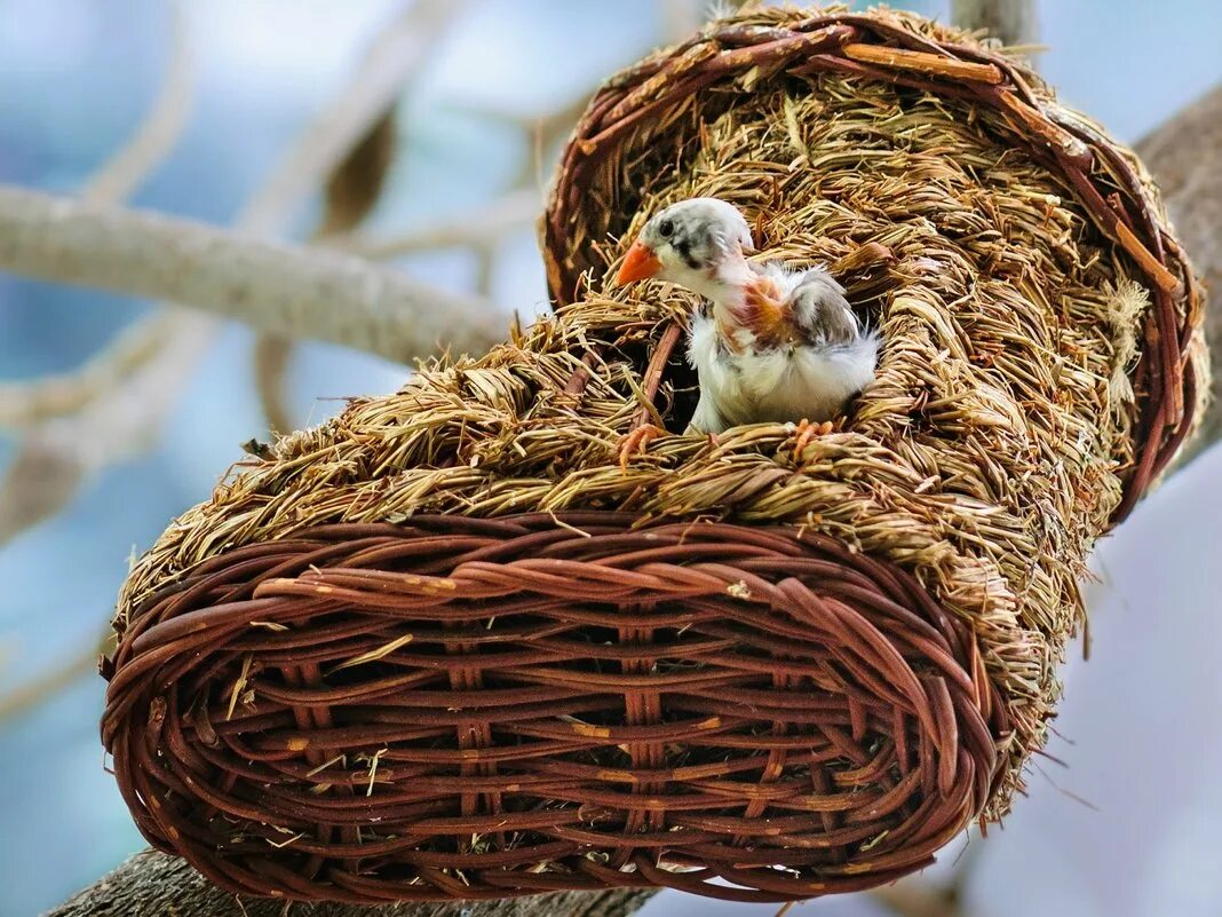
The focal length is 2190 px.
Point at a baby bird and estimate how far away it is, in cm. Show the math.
Location: (753, 324)
Edge pixels: (652, 216), (836, 412)
Span in pixels = sqrt((836 - 652)^2 + (412 - 216)^2) = 269 px
Actual span: about 5.0 cm
Depth = focal length * actual span / span in pixels = 2190 * 5.0 / 269 = 40.7 cm
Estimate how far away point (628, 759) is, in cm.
37.4
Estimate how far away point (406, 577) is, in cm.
35.8
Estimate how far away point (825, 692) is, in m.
0.361
